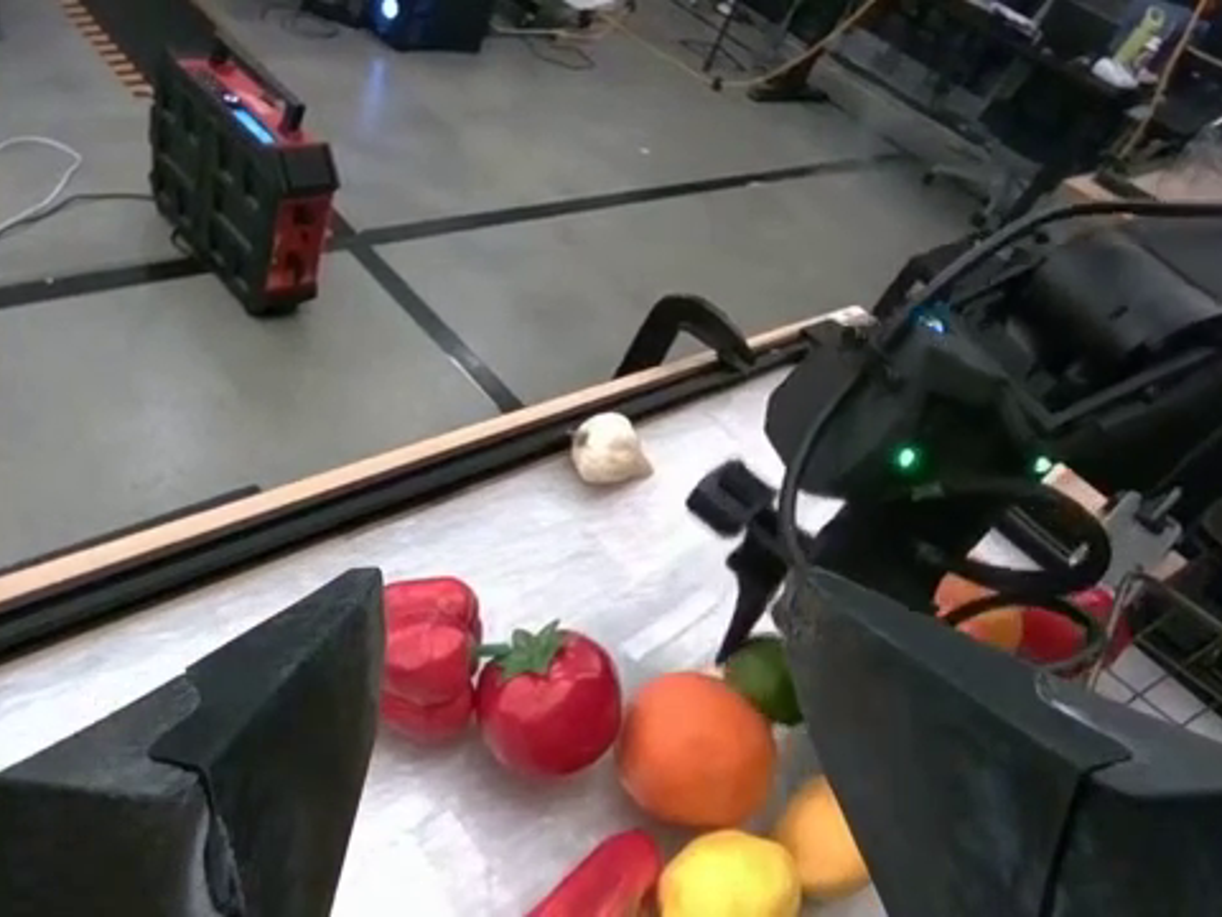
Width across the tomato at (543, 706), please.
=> 7 centimeters.
